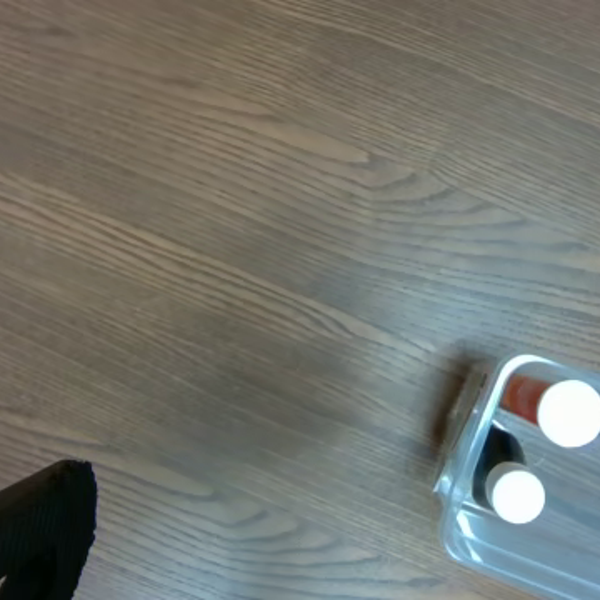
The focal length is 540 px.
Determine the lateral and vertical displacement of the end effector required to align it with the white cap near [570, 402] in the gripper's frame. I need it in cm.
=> right 11.4; down 9.8
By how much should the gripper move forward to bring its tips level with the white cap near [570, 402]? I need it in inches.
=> 6.2
